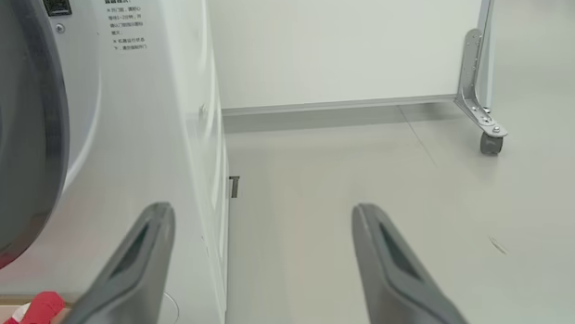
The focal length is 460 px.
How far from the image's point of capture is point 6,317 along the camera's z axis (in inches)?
19.44

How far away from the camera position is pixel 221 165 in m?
0.740

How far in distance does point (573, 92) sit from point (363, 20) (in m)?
0.663

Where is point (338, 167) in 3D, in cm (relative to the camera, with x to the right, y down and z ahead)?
(10.3, 1.3, 98.0)

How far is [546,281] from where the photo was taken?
699 millimetres

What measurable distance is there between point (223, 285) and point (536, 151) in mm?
761

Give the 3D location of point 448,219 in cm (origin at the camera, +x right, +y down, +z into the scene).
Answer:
(27.9, 10.2, 82.8)

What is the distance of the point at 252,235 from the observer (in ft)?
2.604

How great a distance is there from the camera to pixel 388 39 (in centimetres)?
102.4

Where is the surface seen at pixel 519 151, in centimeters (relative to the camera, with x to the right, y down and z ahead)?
(49.2, -2.1, 102.2)

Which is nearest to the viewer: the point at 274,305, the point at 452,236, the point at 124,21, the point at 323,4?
the point at 124,21

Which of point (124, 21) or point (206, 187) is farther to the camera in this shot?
point (206, 187)

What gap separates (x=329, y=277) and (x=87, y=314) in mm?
670

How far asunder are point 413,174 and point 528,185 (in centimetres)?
21.0

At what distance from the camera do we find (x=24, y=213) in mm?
364

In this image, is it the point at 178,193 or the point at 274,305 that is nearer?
the point at 178,193

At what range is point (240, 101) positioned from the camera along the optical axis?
1.080 m

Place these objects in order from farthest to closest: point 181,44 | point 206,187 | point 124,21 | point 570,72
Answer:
point 570,72, point 206,187, point 181,44, point 124,21

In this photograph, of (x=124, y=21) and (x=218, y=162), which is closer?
(x=124, y=21)

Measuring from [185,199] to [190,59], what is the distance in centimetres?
15.0

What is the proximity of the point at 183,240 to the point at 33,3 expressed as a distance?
29.0 cm

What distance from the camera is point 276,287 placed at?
0.692m

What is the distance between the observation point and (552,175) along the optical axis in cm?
93.7
